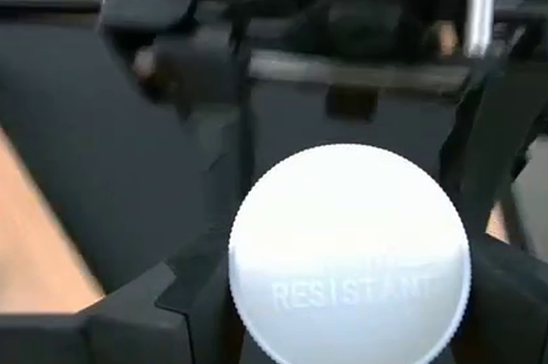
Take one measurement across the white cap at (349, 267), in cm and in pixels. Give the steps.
Actual size ≈ 4.2 cm
Edge pixels: (230, 267), (469, 267)
Size in the image = 469 - 230 = 239 px
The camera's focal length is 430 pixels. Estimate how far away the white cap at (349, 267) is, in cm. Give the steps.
Distance from the camera = focal length · actual size / size in the image = 430 · 4.2 / 239 = 7.6 cm
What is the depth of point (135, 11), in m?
0.142
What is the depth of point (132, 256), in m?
0.351
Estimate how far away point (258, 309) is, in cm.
7.4
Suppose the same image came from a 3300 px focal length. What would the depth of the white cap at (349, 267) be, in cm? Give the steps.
Distance from the camera = focal length · actual size / size in the image = 3300 · 4.2 / 239 = 58.0 cm
